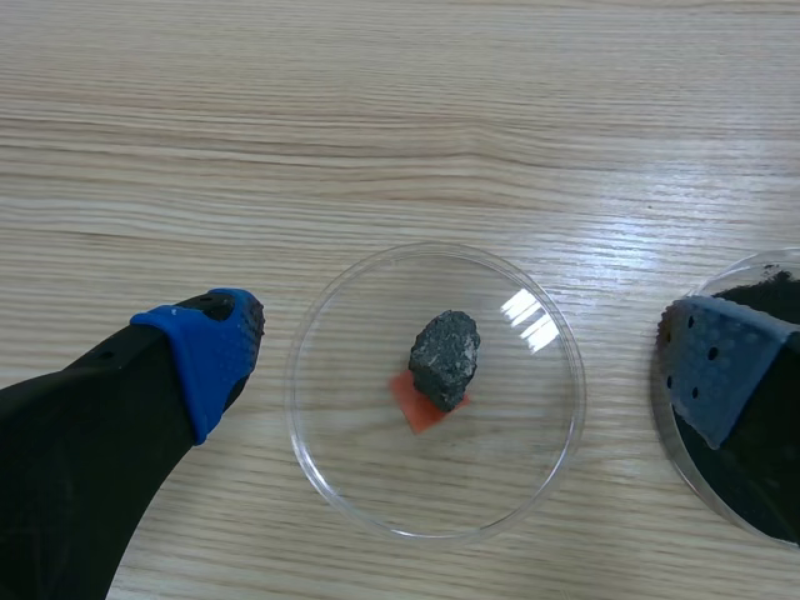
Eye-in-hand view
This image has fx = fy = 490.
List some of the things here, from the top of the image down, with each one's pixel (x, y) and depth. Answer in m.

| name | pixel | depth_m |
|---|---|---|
| black rock | [443, 359] | 0.147 |
| clear petri dish | [471, 476] | 0.156 |
| clear petri dish | [711, 488] | 0.147 |

